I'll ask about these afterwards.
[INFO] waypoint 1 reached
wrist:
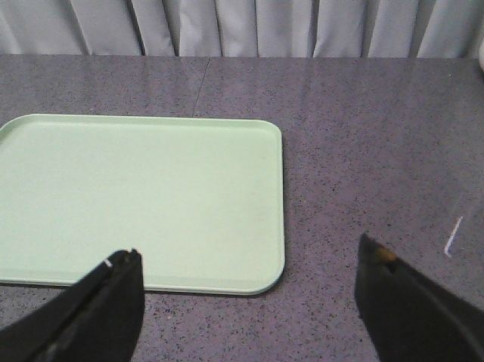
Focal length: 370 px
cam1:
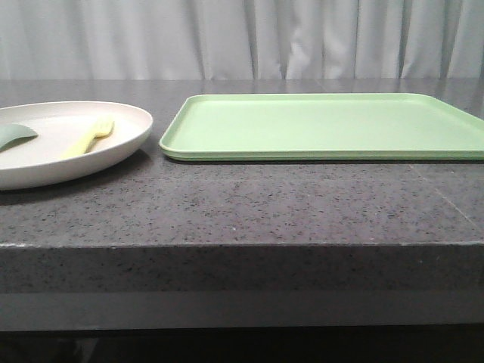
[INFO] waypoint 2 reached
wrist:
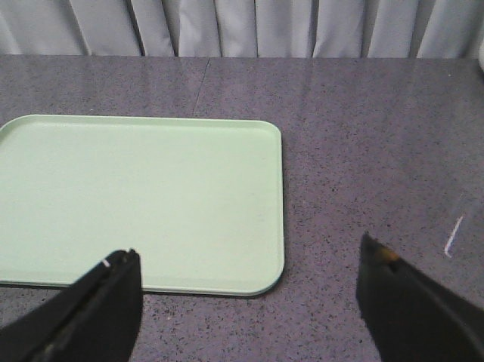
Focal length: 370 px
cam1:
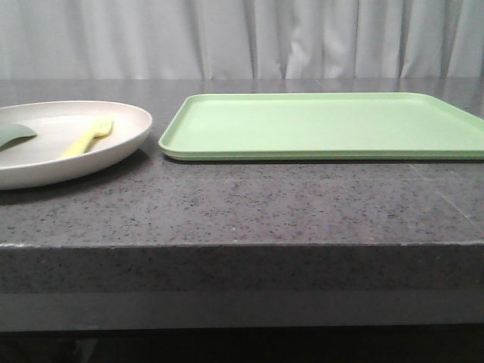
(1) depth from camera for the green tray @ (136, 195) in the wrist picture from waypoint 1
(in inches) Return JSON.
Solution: {"answer_in": 16.3}
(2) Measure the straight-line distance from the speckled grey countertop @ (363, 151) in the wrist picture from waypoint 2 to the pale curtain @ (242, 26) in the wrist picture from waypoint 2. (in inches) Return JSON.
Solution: {"answer_in": 13.7}
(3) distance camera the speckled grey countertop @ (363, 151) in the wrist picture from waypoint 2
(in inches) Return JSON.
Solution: {"answer_in": 18.7}
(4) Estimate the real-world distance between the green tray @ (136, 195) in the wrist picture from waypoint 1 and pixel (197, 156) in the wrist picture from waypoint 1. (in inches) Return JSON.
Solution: {"answer_in": 3.6}
